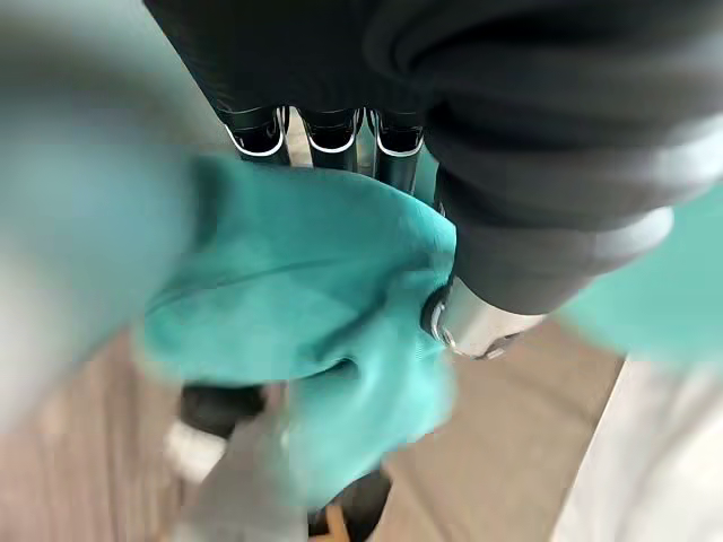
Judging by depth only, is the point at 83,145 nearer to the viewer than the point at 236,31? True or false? False.
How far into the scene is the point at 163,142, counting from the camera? 115 millimetres.
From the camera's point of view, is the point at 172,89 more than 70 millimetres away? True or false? True.
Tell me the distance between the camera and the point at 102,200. 102 millimetres.
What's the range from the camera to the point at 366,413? 124 millimetres.
